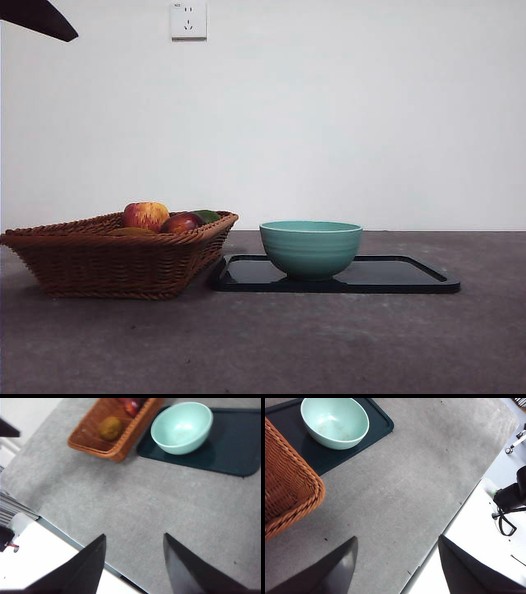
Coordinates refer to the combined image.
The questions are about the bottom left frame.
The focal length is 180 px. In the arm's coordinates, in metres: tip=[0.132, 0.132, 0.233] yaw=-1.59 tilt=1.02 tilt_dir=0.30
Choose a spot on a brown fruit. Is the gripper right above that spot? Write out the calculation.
Brown fruit: at (110, 428)
Going straight down, the gripper lands at: (195, 582)
Offset right in the image: about -0.140 m
Offset up in the image: about 0.365 m
Image right, in the arm's axes = (cos(yaw), sin(yaw)) = (cos(-1.59), sin(-1.59)) = (-0.019, -1.000)
Image up, in the arm's axes = (-sin(yaw), cos(yaw)) = (1.000, -0.019)
Move = offset right * image right + offset up * image up = -0.140 * (-0.019, -1.000) + 0.365 * (1.000, -0.019) = (0.368, 0.133) m
Target = tip + move = (0.132, 0.132) + (0.368, 0.133) = (0.500, 0.265) m
Distance to move = sqrt(0.368^2 + 0.133^2) = 0.391 m
Lined up (within 0.02 m)? 0.391 >= 0.02, so no
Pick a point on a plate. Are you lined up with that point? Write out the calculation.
Plate: at (236, 451)
Going straight down, the gripper lands at: (195, 582)
Offset right in the image: about 0.117 m
Offset up in the image: about 0.222 m
Image right, in the arm's axes = (cos(yaw), sin(yaw)) = (cos(-1.59), sin(-1.59)) = (-0.019, -1.000)
Image up, in the arm's axes = (-sin(yaw), cos(yaw)) = (1.000, -0.019)
Move = offset right * image right + offset up * image up = 0.117 * (-0.019, -1.000) + 0.222 * (1.000, -0.019) = (0.220, -0.121) m
Target = tip + move = (0.132, 0.132) + (0.220, -0.121) = (0.352, 0.011) m
Distance to move = sqrt(0.220^2 + (-0.121)^2) = 0.251 m
Lined up (within 0.02 m)? 0.251 >= 0.02, so no
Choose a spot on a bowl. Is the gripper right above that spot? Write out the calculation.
Bowl: at (182, 426)
Going straight down, the gripper lands at: (195, 582)
Offset right in the image: about 0.031 m (as if seen from straight overhead; perspective puts the point's pixel left of the landing spot)
Offset up in the image: about 0.323 m
Image right, in the arm's axes = (cos(yaw), sin(yaw)) = (cos(-1.59), sin(-1.59)) = (-0.019, -1.000)
Image up, in the arm's axes = (-sin(yaw), cos(yaw)) = (1.000, -0.019)
Move = offset right * image right + offset up * image up = 0.031 * (-0.019, -1.000) + 0.323 * (1.000, -0.019) = (0.322, -0.037) m
Target = tip + move = (0.132, 0.132) + (0.322, -0.037) = (0.454, 0.095) m
Distance to move = sqrt(0.322^2 + (-0.037)^2) = 0.324 m
Lined up (within 0.02 m)? 0.324 >= 0.02, so no
